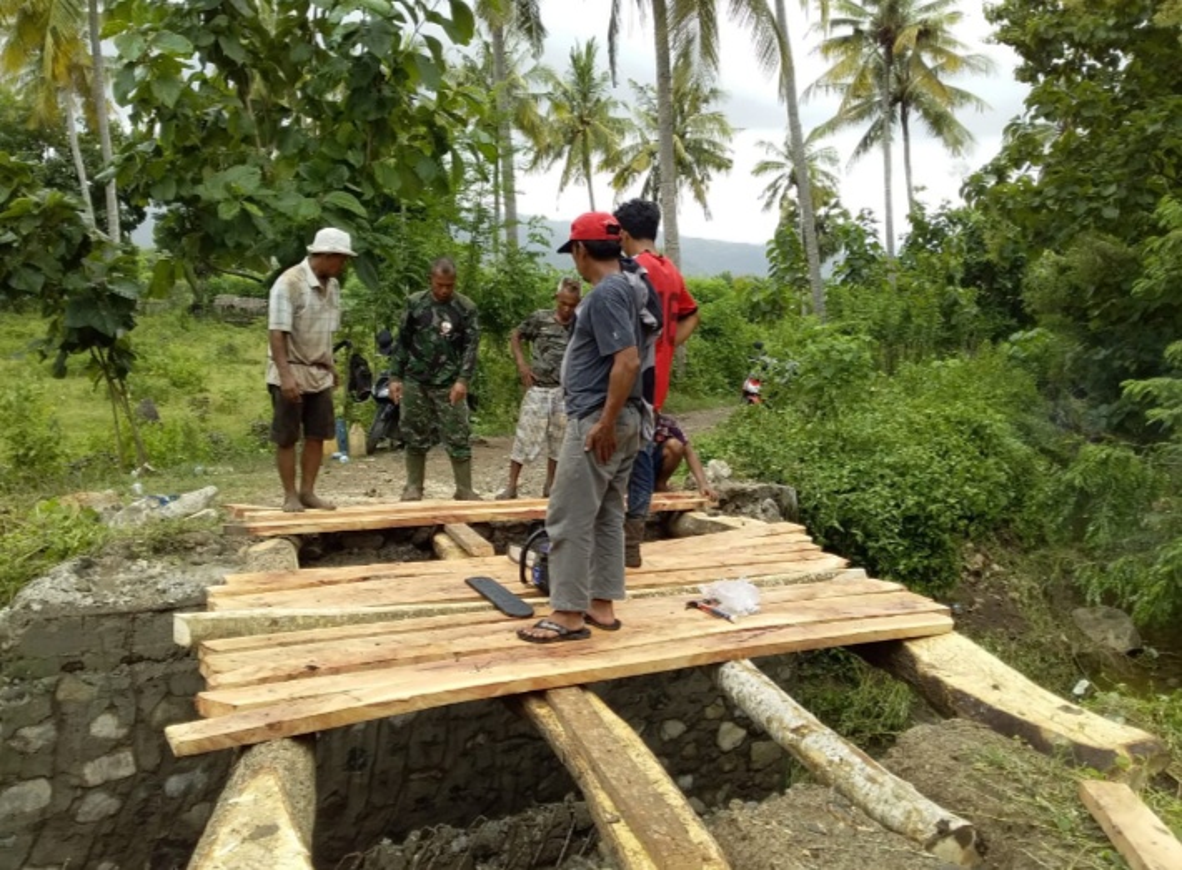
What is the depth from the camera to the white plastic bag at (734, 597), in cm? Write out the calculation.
Edge pixels: (703, 597), (759, 592)
Actual size across the view ≈ 24.2 cm
Size in the image = √((759 - 703)² + (597 - 592)²) = 56 px
Focal length ≈ 940 px
Depth = focal length × actual size / size in the image = 940 × 24.2 / 56 = 406.2 cm
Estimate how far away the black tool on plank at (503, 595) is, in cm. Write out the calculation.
Edge pixels: (469, 577), (529, 618)
Actual size across the view ≈ 30.4 cm
Size in the image = √((529 - 469)² + (618 - 577)²) = 73 px
Depth = focal length × actual size / size in the image = 940 × 30.4 / 73 = 391.5 cm
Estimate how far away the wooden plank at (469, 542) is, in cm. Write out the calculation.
Edge pixels: (448, 523), (489, 556)
Actual size across the view ≈ 28.0 cm
Size in the image = √((489 - 448)² + (556 - 523)²) = 53 px
Depth = focal length × actual size / size in the image = 940 × 28.0 / 53 = 496.6 cm
